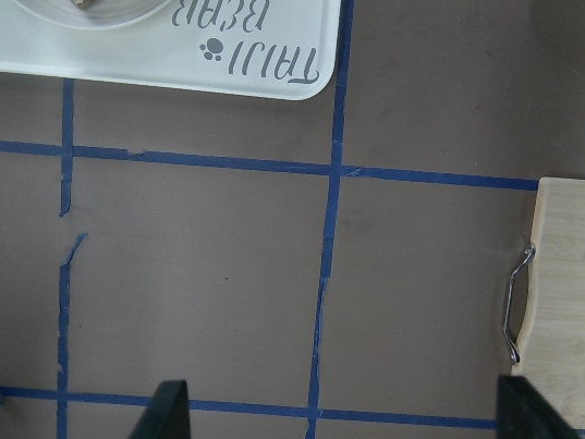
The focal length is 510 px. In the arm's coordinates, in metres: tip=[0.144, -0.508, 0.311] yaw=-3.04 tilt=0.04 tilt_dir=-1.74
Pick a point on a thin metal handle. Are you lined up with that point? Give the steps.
Thin metal handle: pixel (528, 255)
Spot straight below the gripper: (312, 244)
Error right in the picture ≈ 0.200 m
Error up in the picture ≈ -0.013 m
Picture right, in the arm's axes = (cos(yaw), sin(yaw)) = (cos(-3.04), sin(-3.04)) = (-0.995, -0.101)
Picture up, in the arm's axes = (-sin(yaw), cos(yaw)) = (0.101, -0.995)
Move = error right * picture right + error up * picture up = 0.200 * (-0.995, -0.101) + (-0.013) * (0.101, -0.995) = (-0.200, -0.007) m
Goal = tip + move = (0.144, -0.508) + (-0.200, -0.007) = (-0.056, -0.515) m
Distance to move = sqrt((-0.200)^2 + (-0.007)^2) = 0.200 m
Lined up (within 0.02 m)? 0.200 >= 0.02, so no
